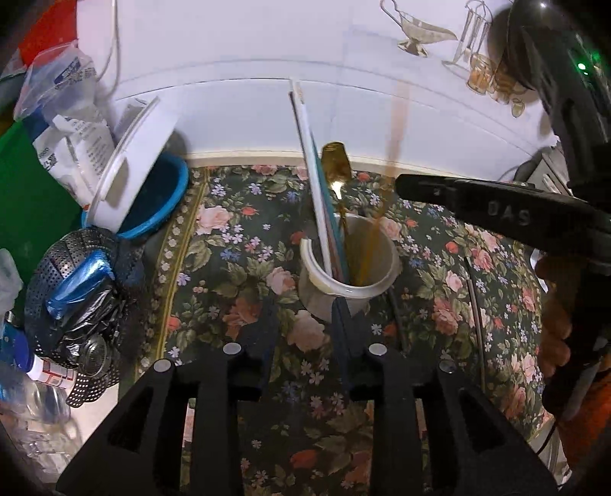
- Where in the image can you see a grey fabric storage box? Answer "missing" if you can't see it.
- missing
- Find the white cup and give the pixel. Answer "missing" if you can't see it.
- (x=346, y=290)
